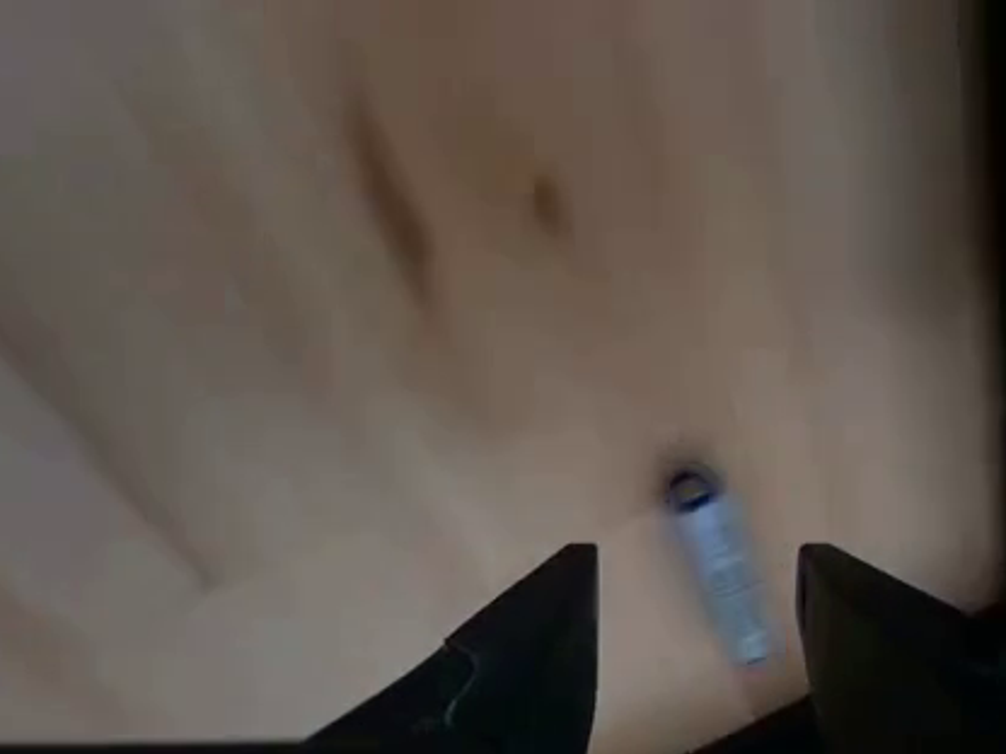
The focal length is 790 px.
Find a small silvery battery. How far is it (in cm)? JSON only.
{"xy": [721, 564], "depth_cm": 14.6}
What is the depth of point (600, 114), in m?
0.10
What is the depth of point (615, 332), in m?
0.12
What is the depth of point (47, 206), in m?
0.09
